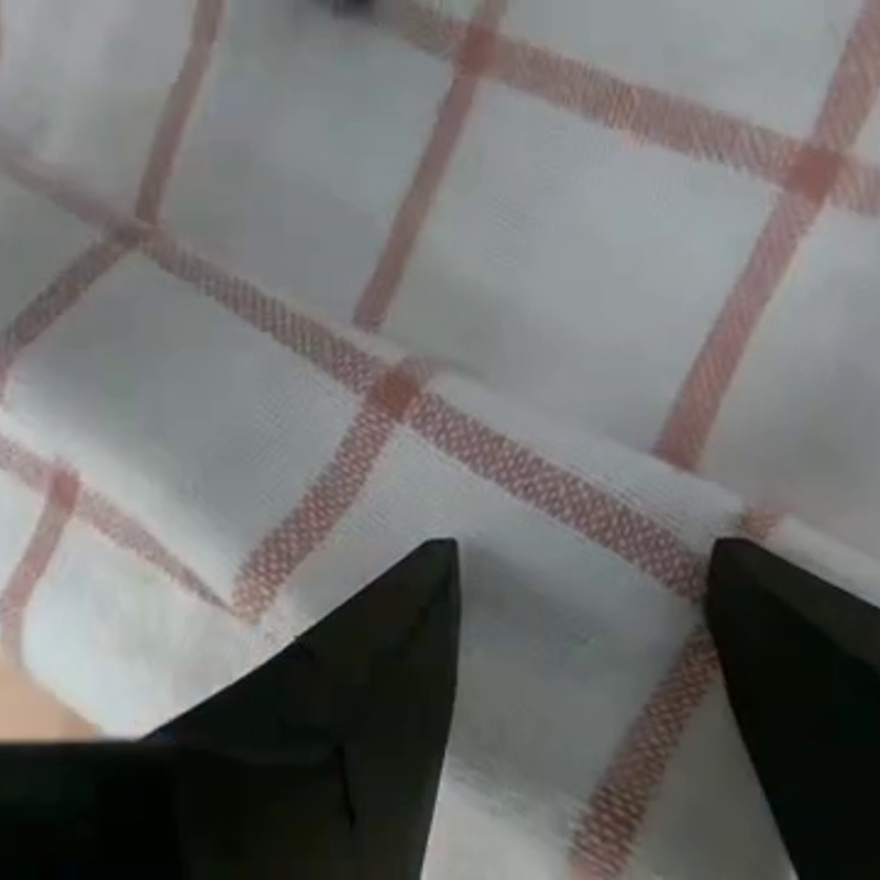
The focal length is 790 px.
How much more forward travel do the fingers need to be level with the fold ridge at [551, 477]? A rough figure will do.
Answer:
Around 0.01 metres to go.
